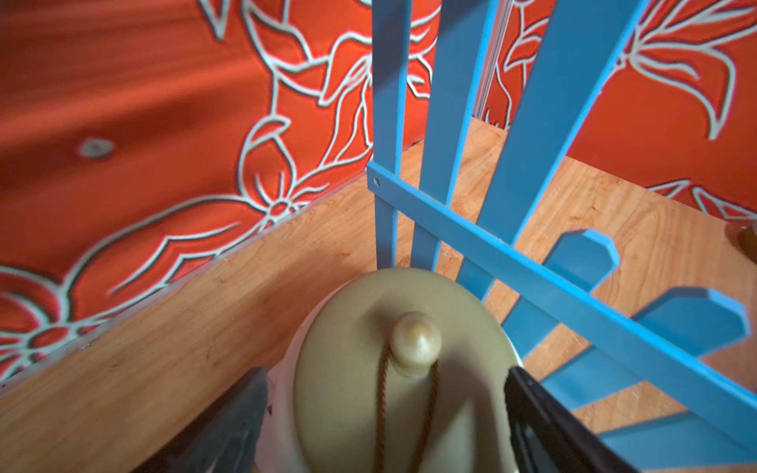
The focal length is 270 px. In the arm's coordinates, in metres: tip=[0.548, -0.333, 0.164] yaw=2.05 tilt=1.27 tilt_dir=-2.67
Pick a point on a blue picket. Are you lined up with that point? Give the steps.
Blue picket: at (579, 51)
Going straight down, the gripper lands at: (383, 383)
Offset right in the picture ~ 0.059 m
Offset up in the picture ~ 0.058 m
Picture right, in the arm's axes = (cos(yaw), sin(yaw)) = (cos(2.05), sin(2.05)) = (-0.461, 0.887)
Picture up, in the arm's axes = (-sin(yaw), cos(yaw)) = (-0.887, -0.461)
Move = offset right * picture right + offset up * picture up = 0.059 * (-0.461, 0.887) + 0.058 * (-0.887, -0.461) = (-0.079, 0.026) m
Target = tip + move = (0.548, -0.333) + (-0.079, 0.026) = (0.469, -0.307) m
Length of the move = sqrt((-0.079)**2 + 0.026**2) = 0.083 m
Lined up (within 0.02 m)? 0.083 >= 0.02, so no
